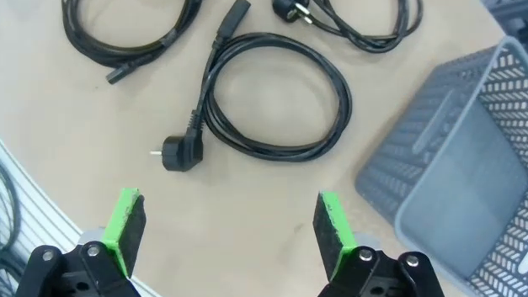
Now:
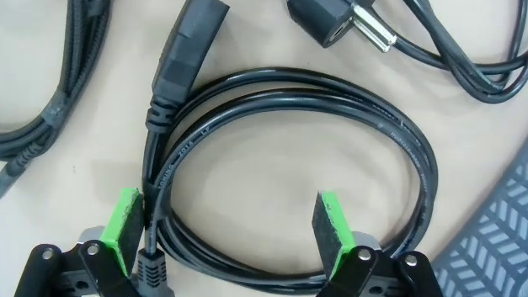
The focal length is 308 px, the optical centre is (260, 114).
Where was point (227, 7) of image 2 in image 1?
[250, 4]
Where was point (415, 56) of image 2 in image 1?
[327, 30]
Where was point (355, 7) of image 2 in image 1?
[296, 3]
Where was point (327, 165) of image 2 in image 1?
[289, 80]
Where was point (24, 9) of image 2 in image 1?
out of view
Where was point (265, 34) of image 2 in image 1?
[264, 20]
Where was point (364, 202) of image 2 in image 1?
[309, 105]
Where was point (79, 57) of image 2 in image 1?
[186, 17]
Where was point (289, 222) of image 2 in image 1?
[269, 111]
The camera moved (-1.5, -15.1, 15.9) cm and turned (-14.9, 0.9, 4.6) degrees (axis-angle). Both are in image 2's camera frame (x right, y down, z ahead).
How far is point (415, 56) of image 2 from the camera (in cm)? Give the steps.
Match in image 1: (327, 30)
Lens distortion: too large to triangulate
Estimated depth ≈ 13.3 cm
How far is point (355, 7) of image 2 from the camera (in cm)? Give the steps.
Match in image 1: (296, 3)
Lens distortion: too large to triangulate
Estimated depth ≈ 10.3 cm
